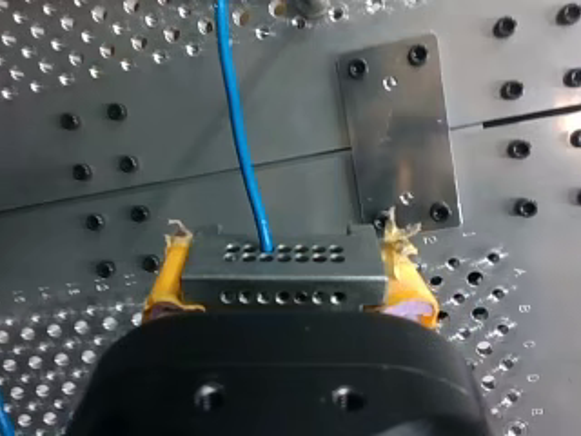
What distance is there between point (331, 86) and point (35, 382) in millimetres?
271

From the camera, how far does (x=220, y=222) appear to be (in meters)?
0.319

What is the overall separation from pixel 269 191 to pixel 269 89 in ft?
0.185

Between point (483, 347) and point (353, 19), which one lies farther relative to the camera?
point (483, 347)

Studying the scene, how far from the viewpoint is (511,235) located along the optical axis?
0.291 meters

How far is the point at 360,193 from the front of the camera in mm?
298

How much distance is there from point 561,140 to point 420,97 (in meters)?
0.074

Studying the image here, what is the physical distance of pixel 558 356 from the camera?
0.296 metres

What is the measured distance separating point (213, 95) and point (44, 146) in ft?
0.367

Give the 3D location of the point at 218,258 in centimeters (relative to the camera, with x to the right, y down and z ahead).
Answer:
(-1.6, 0.9, 11.9)

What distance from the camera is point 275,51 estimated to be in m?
0.297

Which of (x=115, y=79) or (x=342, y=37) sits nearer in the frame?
(x=342, y=37)

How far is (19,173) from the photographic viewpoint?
13.26 inches

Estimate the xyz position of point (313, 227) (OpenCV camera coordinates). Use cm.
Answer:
(1.3, 0.6, 30.9)

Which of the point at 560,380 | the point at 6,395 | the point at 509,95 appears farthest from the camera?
the point at 6,395

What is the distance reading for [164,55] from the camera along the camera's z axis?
31.2 centimetres

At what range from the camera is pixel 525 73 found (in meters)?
0.277

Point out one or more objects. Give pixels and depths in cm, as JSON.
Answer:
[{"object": "rigid connector", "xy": [276, 289], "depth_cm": 11.3}]
